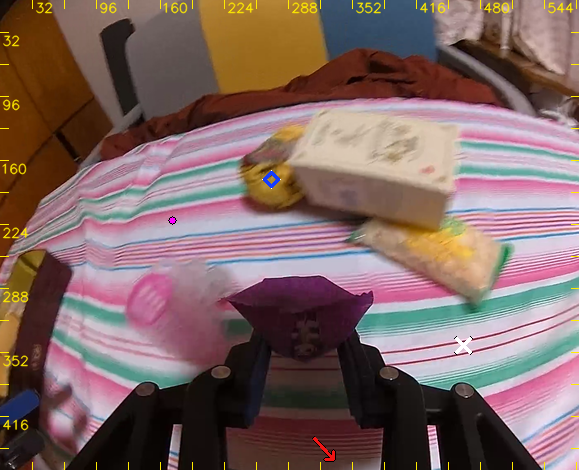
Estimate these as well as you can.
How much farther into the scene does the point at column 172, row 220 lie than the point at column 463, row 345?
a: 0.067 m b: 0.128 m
b: 0.128 m
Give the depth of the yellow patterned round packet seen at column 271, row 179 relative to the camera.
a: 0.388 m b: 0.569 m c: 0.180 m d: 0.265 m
c: 0.180 m
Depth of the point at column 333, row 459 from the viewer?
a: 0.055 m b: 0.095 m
b: 0.095 m
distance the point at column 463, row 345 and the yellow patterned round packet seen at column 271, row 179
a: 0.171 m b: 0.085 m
a: 0.171 m
